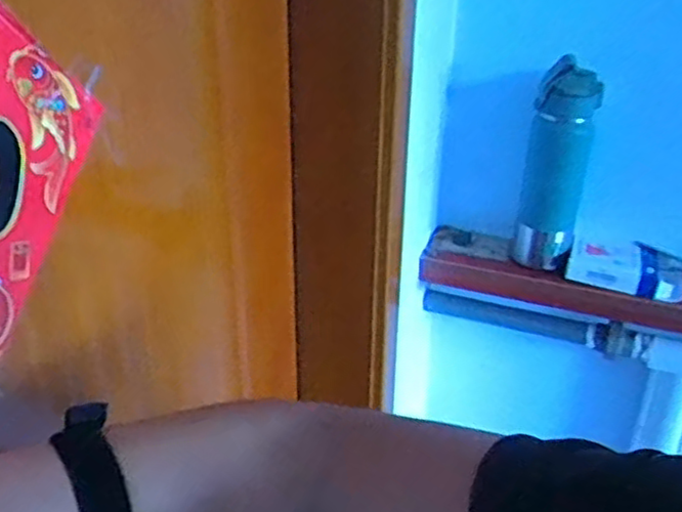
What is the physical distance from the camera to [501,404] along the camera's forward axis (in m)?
1.136

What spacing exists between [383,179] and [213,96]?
8.85 inches

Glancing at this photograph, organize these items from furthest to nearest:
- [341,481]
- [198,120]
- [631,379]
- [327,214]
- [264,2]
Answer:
1. [631,379]
2. [327,214]
3. [264,2]
4. [198,120]
5. [341,481]

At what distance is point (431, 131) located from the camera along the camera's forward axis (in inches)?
39.64

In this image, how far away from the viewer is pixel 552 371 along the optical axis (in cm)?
108.9

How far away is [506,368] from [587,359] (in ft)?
0.410

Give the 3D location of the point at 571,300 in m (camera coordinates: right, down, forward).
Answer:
(0.318, 0.061, 0.963)

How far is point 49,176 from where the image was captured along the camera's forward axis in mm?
421

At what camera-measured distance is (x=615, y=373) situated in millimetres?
1047

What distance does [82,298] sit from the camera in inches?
25.14

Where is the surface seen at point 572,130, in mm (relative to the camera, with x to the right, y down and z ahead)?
(306, -165, 921)

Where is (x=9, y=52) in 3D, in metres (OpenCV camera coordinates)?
(-0.176, -0.108, 0.372)

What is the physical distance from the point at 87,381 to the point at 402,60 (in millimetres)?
436

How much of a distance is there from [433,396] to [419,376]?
4.4cm

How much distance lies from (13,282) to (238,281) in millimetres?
304

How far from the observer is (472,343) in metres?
1.118

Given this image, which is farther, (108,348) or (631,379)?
(631,379)

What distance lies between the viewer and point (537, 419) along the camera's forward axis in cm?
111.6

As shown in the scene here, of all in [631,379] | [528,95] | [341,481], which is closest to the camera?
[341,481]

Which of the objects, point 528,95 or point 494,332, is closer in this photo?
point 528,95

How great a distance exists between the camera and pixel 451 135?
101.2cm

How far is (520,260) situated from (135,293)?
0.584 m
